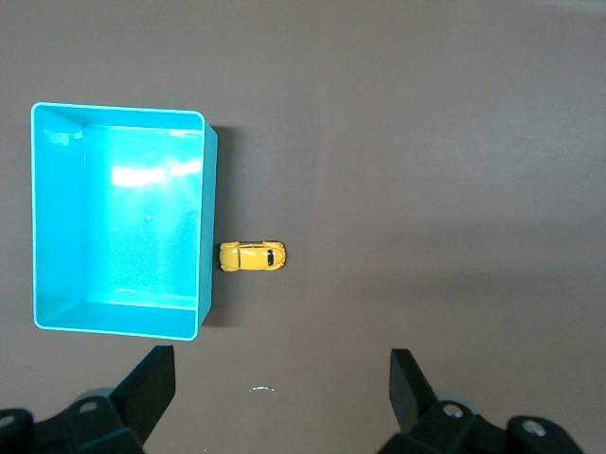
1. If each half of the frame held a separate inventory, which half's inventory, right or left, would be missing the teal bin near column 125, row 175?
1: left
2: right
2: right
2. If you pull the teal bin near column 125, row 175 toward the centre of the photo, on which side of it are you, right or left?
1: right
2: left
1: right
